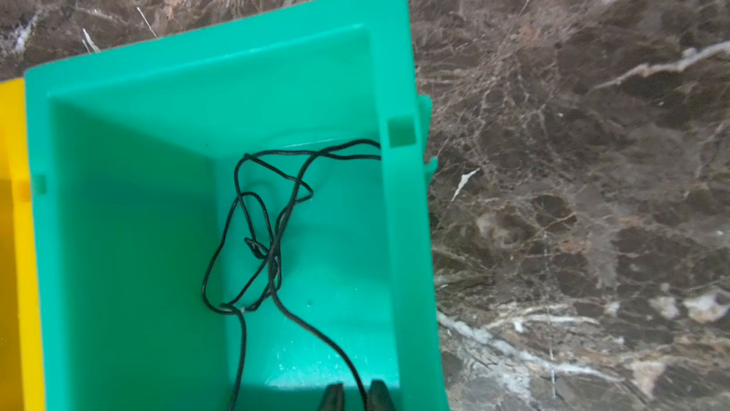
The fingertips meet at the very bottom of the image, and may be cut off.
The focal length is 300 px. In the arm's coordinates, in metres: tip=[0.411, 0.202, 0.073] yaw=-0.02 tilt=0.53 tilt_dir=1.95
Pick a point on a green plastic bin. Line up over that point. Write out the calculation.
Green plastic bin: pixel (146, 118)
Going straight down, the gripper lands at: (377, 338)
Offset right in the picture ≈ -0.077 m
Offset up in the picture ≈ 0.088 m
Picture right, in the arm's axes = (cos(yaw), sin(yaw)) = (cos(-0.02), sin(-0.02)) = (1.000, -0.020)
Picture up, in the arm's axes = (-sin(yaw), cos(yaw)) = (0.020, 1.000)
Move = offset right × picture right + offset up × picture up = -0.077 × (1.000, -0.020) + 0.088 × (0.020, 1.000) = (-0.075, 0.090) m
Goal = tip + move = (0.411, 0.202) + (-0.075, 0.090) = (0.336, 0.292) m
Length of the move = √((-0.075)² + 0.090²) = 0.117 m
Already lined up (within 0.02 m)? 0.117 ≥ 0.02, so no
